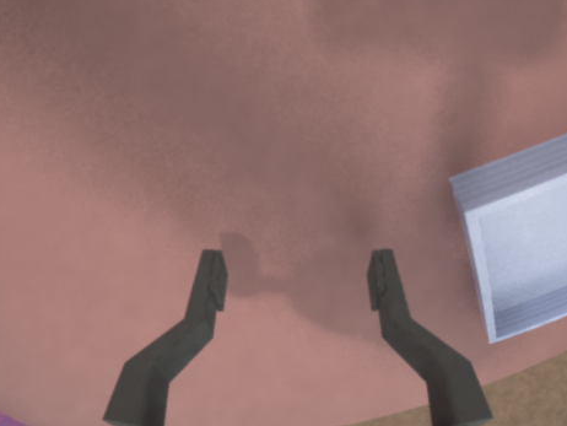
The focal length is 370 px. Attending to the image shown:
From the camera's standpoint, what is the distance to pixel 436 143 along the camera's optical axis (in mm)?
108

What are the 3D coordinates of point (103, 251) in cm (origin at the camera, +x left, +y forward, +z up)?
(8.0, 15.2, -1.7)

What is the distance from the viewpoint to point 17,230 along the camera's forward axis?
0.15 meters

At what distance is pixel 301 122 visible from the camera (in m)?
0.11

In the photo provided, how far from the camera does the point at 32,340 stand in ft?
0.77

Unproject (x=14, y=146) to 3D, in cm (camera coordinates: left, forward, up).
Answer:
(10.3, 11.5, 2.5)

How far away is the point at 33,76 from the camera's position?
0.318ft

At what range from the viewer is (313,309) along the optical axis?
0.17 meters

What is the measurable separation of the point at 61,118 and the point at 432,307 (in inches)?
6.96

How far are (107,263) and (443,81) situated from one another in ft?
0.50

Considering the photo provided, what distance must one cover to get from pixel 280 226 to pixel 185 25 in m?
0.08

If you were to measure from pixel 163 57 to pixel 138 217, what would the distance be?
0.216 ft

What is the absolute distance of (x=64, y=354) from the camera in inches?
9.54

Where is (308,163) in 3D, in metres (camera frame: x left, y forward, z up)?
(-0.008, 0.116, 0.015)

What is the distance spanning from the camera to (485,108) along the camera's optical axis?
9.8 cm

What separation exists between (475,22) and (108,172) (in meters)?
0.12

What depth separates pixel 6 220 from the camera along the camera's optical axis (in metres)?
0.14
